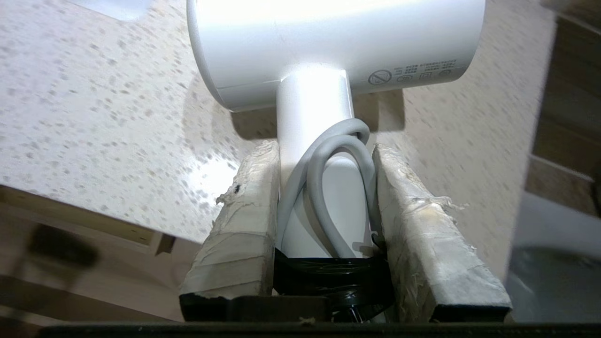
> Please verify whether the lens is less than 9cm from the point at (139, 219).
No.
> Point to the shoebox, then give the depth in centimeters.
Shoebox not found.
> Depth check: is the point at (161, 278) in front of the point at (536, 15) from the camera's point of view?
No.
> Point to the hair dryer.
(329, 42)
